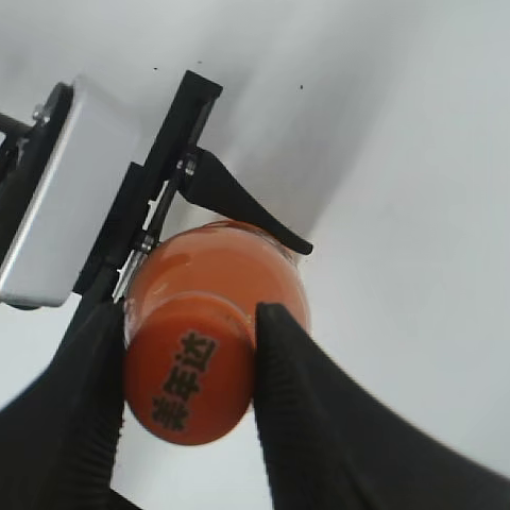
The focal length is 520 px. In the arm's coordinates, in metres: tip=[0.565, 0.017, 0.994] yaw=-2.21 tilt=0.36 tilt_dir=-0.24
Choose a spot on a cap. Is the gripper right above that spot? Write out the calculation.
Cap: pixel (187, 377)
Spot straight below the gripper: (192, 345)
Gap right in the image ≈ 0.000 m
Gap up in the image ≈ -0.004 m
Image right, in the arm's axes = (cos(yaw), sin(yaw)) = (cos(-2.21), sin(-2.21)) = (-0.597, -0.803)
Image up, in the arm's axes = (-sin(yaw), cos(yaw)) = (0.803, -0.597)
Move = gap right × image right + gap up × image up = 0.000 × (-0.597, -0.803) + (-0.004) × (0.803, -0.597) = (-0.003, 0.002) m
Target = tip + move = (0.565, 0.017) + (-0.003, 0.002) = (0.562, 0.019) m
Length of the move = √((-0.003)² + 0.002²) = 0.004 m
Lined up (within 0.02 m)? 0.004 < 0.02, so yes
